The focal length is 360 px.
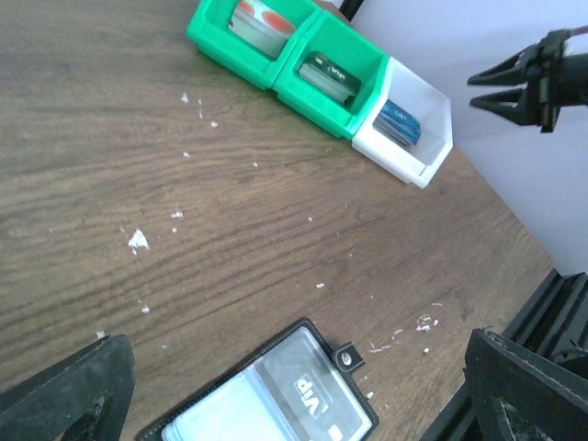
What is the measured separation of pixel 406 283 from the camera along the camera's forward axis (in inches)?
16.04

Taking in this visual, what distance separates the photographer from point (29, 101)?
31.0cm

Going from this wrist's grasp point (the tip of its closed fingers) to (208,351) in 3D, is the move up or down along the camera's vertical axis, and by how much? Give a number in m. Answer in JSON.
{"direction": "down", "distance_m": 0.060}

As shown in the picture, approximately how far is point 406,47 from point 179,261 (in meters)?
0.702

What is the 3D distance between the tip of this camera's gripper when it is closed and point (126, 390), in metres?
0.046

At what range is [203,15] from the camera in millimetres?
425

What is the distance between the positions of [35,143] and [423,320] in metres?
0.401

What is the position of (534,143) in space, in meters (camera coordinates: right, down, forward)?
(0.422, -0.143, 0.636)

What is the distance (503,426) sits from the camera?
7.9 centimetres

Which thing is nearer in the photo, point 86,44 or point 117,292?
point 117,292

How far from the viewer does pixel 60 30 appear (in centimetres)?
37.3

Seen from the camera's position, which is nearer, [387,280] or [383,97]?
[387,280]

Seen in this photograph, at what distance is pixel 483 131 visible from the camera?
0.691 metres

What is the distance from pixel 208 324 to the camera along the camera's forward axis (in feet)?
0.908

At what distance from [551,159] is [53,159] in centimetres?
72.6

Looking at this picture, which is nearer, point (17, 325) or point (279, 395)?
point (17, 325)

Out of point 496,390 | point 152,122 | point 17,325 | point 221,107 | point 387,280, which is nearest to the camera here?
point 496,390

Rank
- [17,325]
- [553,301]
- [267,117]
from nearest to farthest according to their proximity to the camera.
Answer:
1. [17,325]
2. [267,117]
3. [553,301]

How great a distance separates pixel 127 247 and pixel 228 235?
0.086 meters

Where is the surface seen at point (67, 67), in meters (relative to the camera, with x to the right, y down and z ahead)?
(-0.227, -0.154, 0.351)

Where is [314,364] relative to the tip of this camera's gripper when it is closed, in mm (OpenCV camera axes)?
(13, 79, 196)

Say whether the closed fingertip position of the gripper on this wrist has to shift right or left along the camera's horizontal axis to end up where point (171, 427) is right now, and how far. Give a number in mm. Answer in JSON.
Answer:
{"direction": "left", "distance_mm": 79}

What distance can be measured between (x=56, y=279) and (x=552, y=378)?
27.8cm

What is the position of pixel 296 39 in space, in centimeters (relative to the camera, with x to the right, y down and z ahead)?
(-0.2, -22.4, 43.7)

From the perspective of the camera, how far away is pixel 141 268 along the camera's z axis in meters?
0.276

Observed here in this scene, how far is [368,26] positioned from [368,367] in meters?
0.768

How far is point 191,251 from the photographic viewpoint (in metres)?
0.305
